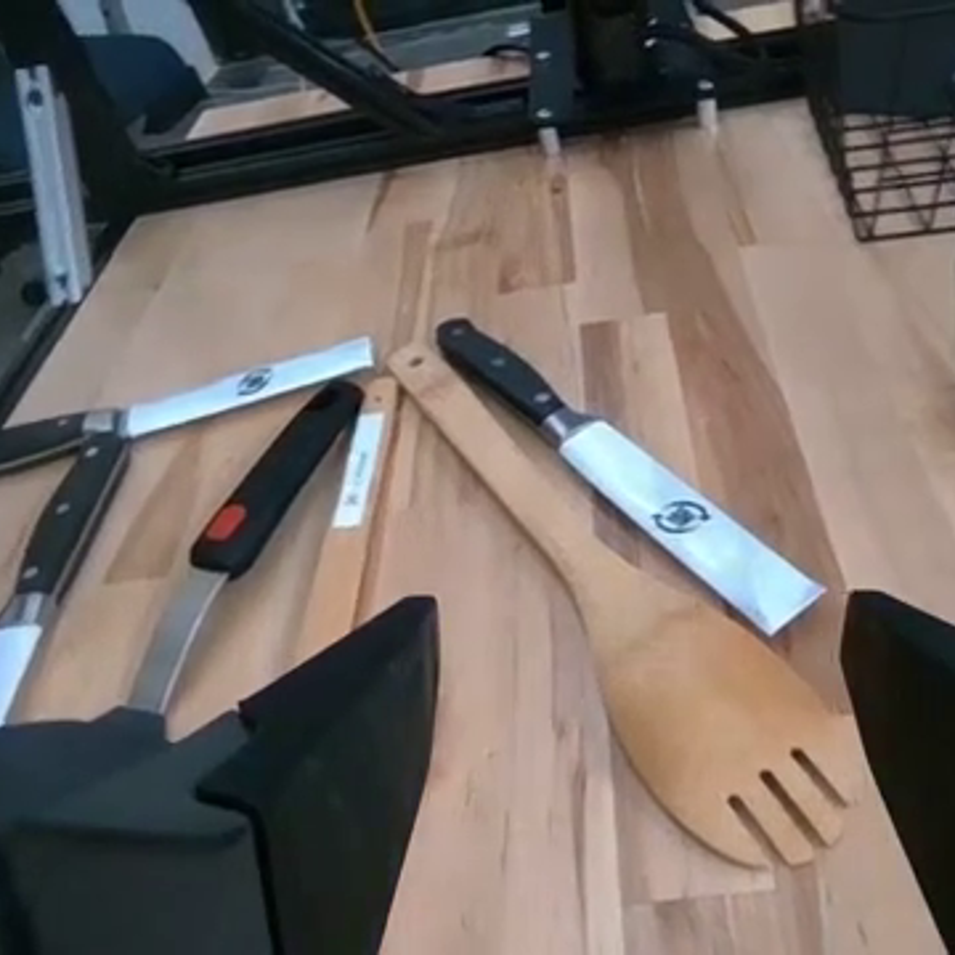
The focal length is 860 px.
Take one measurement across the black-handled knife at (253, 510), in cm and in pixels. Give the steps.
Real size ≈ 17.0 cm
Edges: (128, 704), (338, 382)
Apparent size = √((338 − 128)² + (704 − 382)²) = 384 px
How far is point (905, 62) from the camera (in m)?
0.516
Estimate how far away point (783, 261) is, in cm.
45.0
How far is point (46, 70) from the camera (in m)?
0.541
